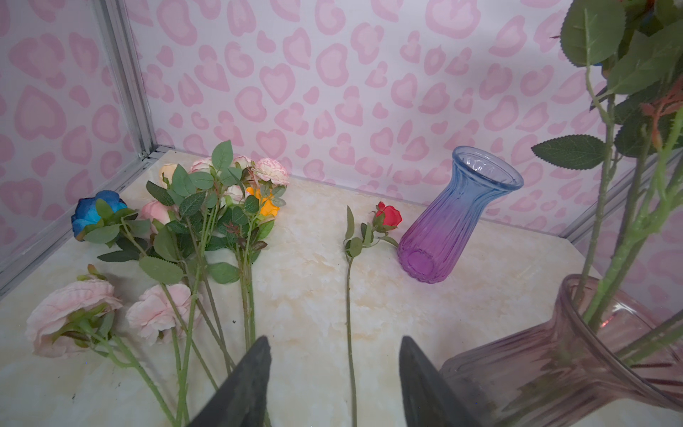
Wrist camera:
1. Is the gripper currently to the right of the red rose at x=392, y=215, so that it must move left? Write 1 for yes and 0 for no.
0
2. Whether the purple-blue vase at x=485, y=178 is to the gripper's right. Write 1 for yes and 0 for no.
1
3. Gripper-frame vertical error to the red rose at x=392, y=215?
down by 14.2 cm
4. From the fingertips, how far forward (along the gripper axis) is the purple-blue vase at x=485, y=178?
23.3 cm
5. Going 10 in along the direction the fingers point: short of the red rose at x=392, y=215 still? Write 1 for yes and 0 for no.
1
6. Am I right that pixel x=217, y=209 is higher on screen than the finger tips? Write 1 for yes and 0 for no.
1
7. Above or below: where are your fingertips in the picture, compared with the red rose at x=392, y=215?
below
